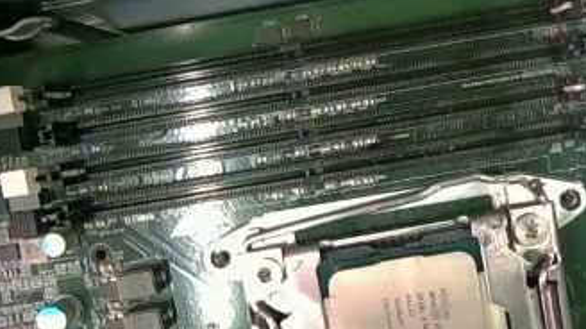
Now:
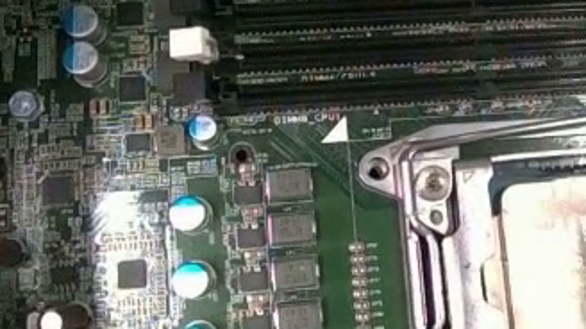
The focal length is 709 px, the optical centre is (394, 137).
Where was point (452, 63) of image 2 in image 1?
[284, 150]
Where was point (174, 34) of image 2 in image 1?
[4, 176]
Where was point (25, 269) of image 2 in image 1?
out of view
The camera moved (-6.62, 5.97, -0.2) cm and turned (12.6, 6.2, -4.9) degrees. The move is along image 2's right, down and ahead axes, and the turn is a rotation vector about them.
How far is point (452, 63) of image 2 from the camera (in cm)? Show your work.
Match in image 1: (284, 150)
Lens distortion: small
With the camera's turn undone = (284, 150) rotated by (-12.6, -6.2, 4.9) degrees = (192, 298)
Shift in x = 192 − 452 = -260 px
Pixels from centre = 192 − 394 = -202 px
Depth = (focal length × move right − pixels from centre × move ahead) / shift = (709 × (-6.62) − (-202) × (-0.2)) / (-260) = (-4693.58 − 40.4) / (-260) = -4733.98 / (-260) = 18.2 cm
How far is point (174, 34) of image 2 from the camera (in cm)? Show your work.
Match in image 1: (4, 176)
Lens distortion: small
With the camera's turn undone = (4, 176) rotated by (-12.6, -6.2, 4.9) degrees = (-128, 304)
Shift in x = -128 − 174 = -302 px
Pixels from centre = -128 − 394 = -522 px
Depth = (focal length × move right − pixels from centre × move ahead) / shift = (709 × (-6.62) − (-522) × (-0.2)) / (-302) = (-4693.58 − 104.4) / (-302) = -4797.98 / (-302) = 15.9 cm
